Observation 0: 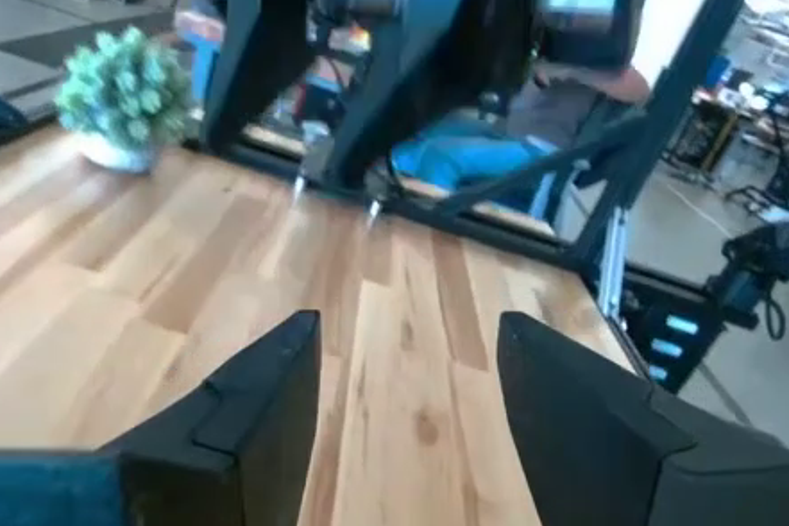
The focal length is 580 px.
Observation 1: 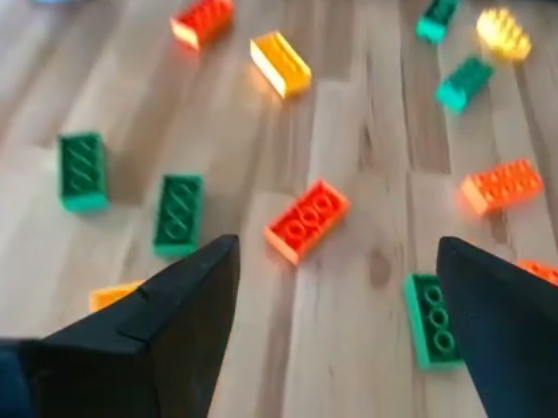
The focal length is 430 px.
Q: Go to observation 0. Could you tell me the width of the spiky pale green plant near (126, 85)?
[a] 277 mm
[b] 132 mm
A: [b] 132 mm
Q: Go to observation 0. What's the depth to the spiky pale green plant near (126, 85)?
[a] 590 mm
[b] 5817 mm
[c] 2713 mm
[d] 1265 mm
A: [a] 590 mm
